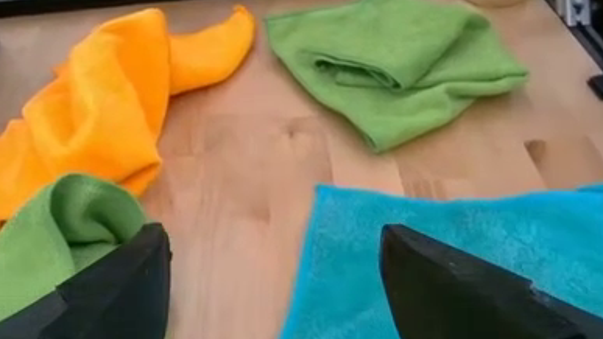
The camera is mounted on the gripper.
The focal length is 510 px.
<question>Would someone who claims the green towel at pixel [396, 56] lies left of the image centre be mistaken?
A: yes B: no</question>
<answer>A</answer>
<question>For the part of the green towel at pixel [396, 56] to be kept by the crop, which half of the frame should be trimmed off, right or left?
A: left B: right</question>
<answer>A</answer>
